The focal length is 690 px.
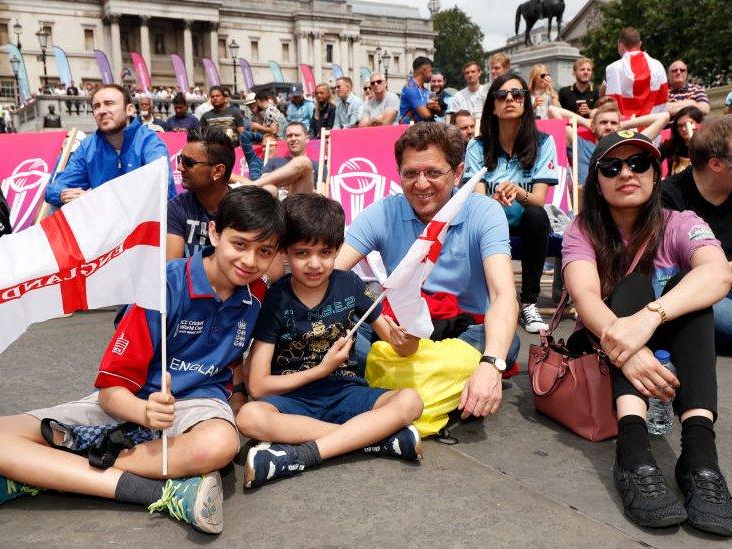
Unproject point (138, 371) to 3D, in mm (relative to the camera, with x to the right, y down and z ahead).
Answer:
(-808, 345, 2412)

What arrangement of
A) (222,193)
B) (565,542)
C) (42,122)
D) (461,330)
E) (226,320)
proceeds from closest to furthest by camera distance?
(565,542) < (226,320) < (461,330) < (222,193) < (42,122)

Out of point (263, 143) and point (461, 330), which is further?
point (263, 143)

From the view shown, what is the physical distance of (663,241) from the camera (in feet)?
9.53

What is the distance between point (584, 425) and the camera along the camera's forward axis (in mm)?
2812

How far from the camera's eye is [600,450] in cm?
271

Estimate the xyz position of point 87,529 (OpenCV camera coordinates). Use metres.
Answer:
(-0.87, 0.80, 2.12)

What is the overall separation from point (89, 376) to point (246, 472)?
182 centimetres

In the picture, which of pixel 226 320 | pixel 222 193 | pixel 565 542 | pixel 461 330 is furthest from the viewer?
pixel 222 193

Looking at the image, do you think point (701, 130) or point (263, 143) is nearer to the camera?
point (701, 130)

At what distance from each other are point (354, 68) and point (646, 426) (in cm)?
6946

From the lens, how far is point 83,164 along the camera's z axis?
16.8 feet

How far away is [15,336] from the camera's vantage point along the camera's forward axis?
7.10 ft

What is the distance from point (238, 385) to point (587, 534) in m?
1.57

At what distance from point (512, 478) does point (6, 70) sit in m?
58.0

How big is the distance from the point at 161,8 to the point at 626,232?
61221 millimetres

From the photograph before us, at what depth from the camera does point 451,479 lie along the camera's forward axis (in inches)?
96.8

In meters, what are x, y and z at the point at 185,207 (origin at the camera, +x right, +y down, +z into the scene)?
(-1.07, -0.40, 4.03)

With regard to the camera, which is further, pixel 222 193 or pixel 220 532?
pixel 222 193

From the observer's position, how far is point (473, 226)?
3257 mm

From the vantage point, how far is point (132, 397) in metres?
2.31

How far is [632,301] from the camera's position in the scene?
263cm

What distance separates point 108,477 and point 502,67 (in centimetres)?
803
